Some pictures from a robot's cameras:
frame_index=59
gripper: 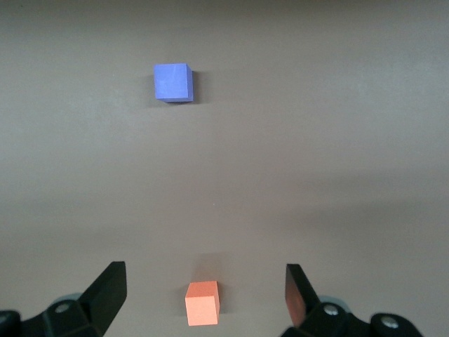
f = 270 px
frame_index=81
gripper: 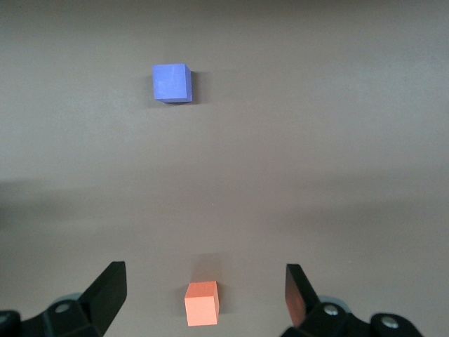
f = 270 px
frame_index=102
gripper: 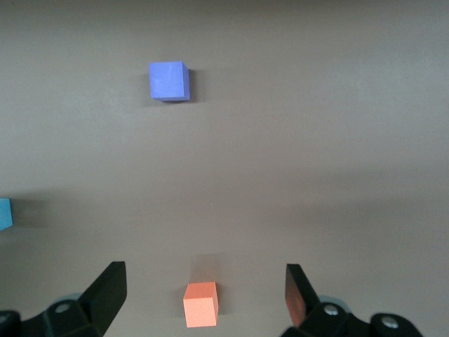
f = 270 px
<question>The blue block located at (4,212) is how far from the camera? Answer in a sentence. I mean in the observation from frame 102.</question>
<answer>I'd estimate 56.6 cm.</answer>
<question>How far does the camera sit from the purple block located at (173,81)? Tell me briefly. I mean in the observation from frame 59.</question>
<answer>Estimated at 48.2 cm.</answer>
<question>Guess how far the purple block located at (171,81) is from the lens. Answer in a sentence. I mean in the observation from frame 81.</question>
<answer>The purple block located at (171,81) sits about 48.2 cm away.</answer>
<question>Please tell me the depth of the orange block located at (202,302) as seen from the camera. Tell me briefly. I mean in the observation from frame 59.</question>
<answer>Maybe 54.4 cm.</answer>
